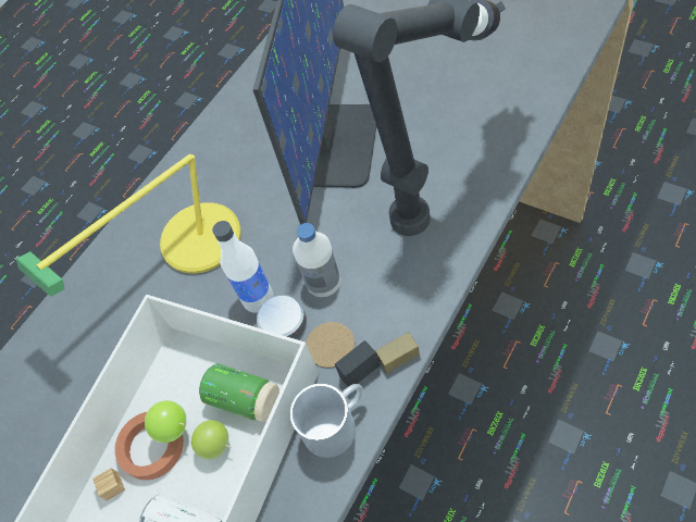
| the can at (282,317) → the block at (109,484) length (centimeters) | 39 |
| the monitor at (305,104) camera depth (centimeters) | 122 |
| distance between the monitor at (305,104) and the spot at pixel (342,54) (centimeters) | 45 |
